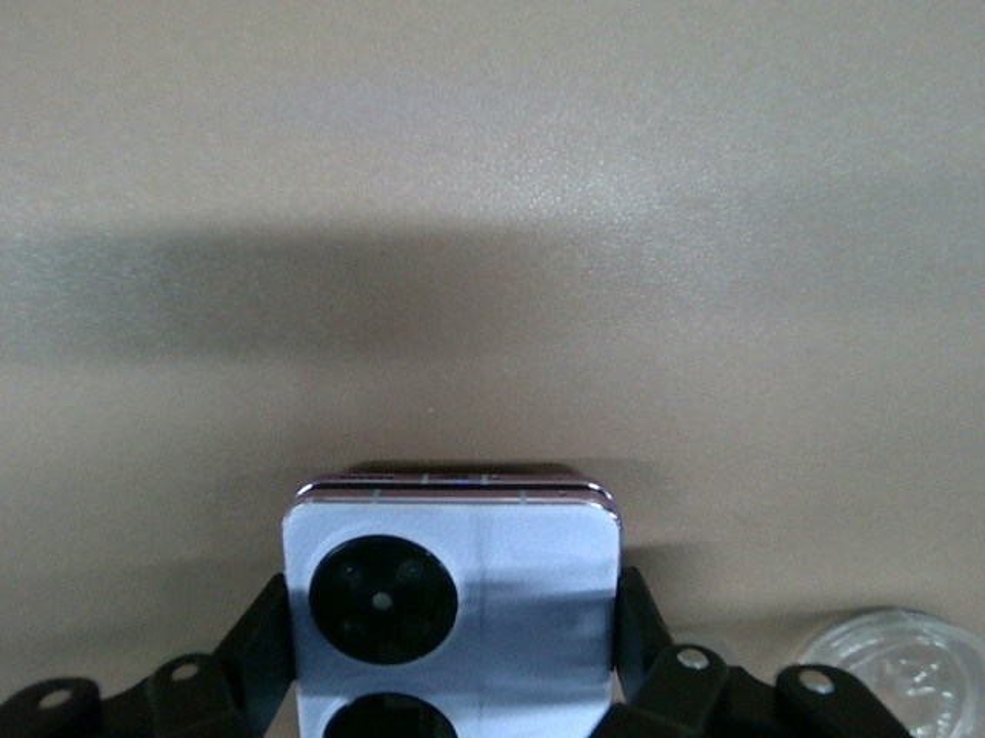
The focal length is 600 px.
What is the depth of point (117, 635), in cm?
14.9
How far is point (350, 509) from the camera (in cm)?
12.3
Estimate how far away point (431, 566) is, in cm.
12.3
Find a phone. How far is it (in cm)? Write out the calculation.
Pixel: (453, 595)
Edges: (291, 605), (613, 605)
Size in pixels = 613 - 291 = 322 px
Actual size ~ 6.9 cm
Depth = focal length * actual size / size in pixels = 600 * 6.9 / 322 = 12.9 cm
